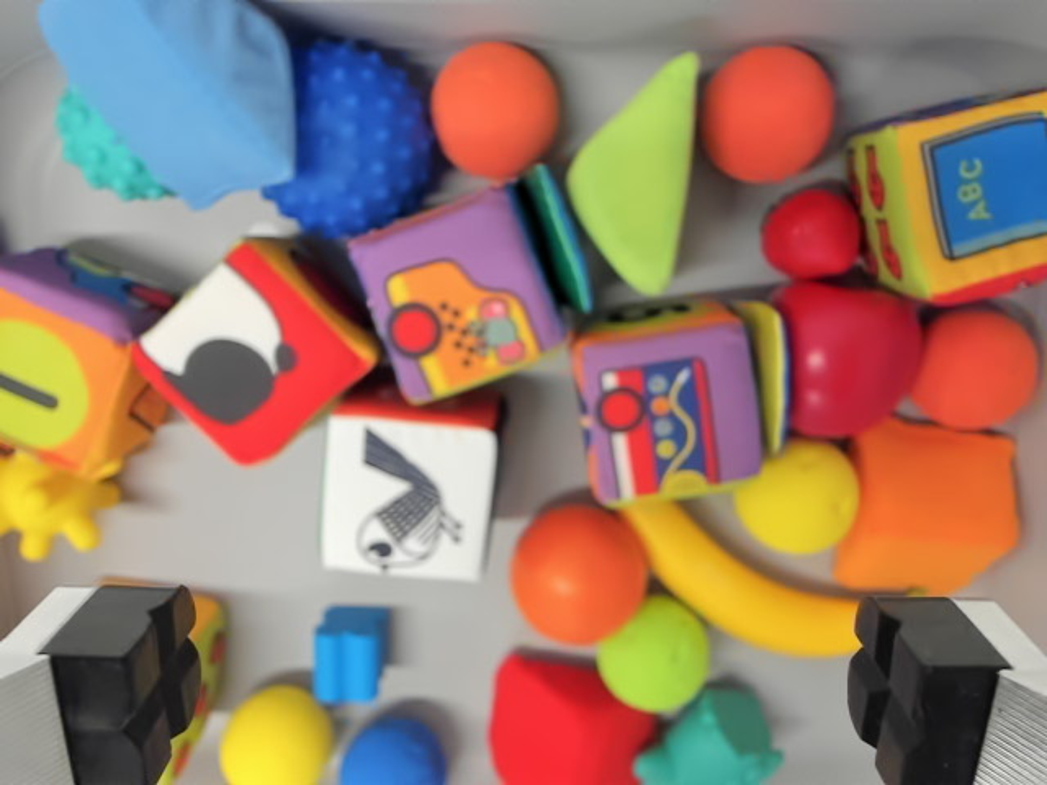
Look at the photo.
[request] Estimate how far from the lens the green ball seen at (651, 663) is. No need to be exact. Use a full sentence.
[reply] The green ball seen at (651, 663) lies at roughly 44 centimeters from the camera.
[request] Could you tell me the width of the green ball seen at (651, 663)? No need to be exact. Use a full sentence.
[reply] The width across the green ball seen at (651, 663) works out to 6 centimeters.
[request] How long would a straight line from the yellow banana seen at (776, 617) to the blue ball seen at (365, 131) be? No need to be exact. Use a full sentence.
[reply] Between the yellow banana seen at (776, 617) and the blue ball seen at (365, 131), the distance is 32 centimeters.
